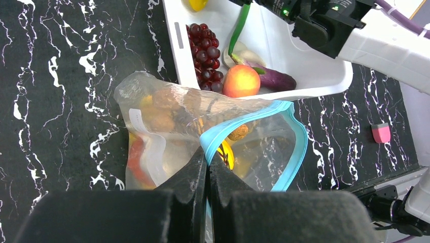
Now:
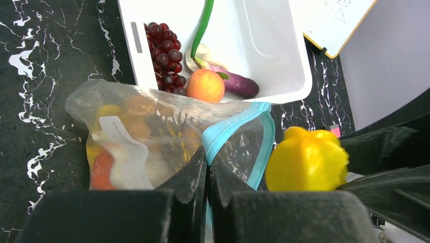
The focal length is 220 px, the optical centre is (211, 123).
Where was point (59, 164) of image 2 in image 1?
[113, 147]
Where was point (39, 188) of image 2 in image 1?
[98, 166]
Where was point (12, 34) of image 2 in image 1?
[82, 40]
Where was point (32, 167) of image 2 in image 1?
[93, 149]
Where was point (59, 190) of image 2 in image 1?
[113, 169]
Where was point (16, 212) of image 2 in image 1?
[82, 185]
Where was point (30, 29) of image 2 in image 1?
[95, 35]
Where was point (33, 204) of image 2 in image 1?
[94, 179]
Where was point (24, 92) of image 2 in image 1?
[89, 86]
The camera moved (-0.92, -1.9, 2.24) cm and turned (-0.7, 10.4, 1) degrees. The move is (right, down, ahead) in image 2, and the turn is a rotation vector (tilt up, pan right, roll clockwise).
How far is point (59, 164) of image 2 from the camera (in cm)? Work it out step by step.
In image 1: (113, 147)
Lens distortion: small
Corrected for the turn = (113, 147) rotated by (0.7, -10.4, -1) degrees = (61, 149)
Parallax in y = 149 - 164 = -15 px
Pixels from centre = 149 - 123 = 26 px
Depth = (focal length · move down - pixels from centre · move ahead) / parallax = (220 · (-1.9) - 26 · 2.24) / (-15) = (-418 - 58.24) / (-15) = -476.24 / (-15) = 31.7 cm
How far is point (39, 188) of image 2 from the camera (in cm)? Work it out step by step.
In image 1: (98, 166)
Lens distortion: small
Corrected for the turn = (98, 166) rotated by (0.7, -10.4, -1) degrees = (43, 171)
Parallax in y = 171 - 188 = -17 px
Pixels from centre = 171 - 123 = 48 px
Depth = (focal length · move down - pixels from centre · move ahead) / parallax = (220 · (-1.9) - 48 · 2.24) / (-17) = (-418 - 107.52) / (-17) = -525.52 / (-17) = 30.9 cm
